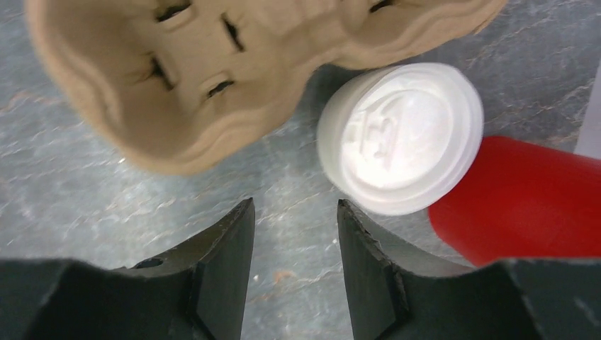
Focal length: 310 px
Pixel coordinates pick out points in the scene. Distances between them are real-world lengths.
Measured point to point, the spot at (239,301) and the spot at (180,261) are 46 millimetres apart.
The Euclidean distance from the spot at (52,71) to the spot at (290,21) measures 101 millimetres.
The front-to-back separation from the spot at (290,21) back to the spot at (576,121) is 129 millimetres.
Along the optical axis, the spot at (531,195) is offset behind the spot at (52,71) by 54 millimetres.
